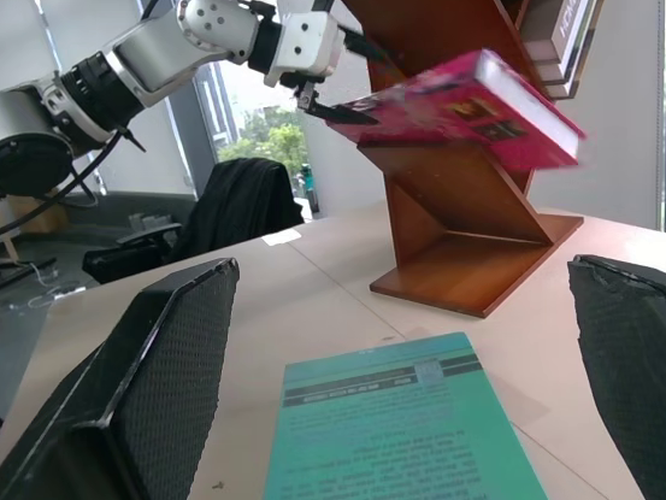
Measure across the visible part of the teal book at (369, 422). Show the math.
Real span ≈ 16.8 cm
Endpoints: (277, 422), (508, 422)
Span in pixels = 508 - 277 = 231 px
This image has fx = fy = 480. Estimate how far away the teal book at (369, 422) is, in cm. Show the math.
Distance from the camera = focal length · real span / span in pixels = 480 · 16.8 / 231 = 34.9 cm
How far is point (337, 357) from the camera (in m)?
0.424
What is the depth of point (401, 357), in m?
0.407
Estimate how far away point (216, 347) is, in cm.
8.7
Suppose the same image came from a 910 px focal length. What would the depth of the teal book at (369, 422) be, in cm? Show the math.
Distance from the camera = focal length · real span / span in pixels = 910 · 16.8 / 231 = 66.2 cm
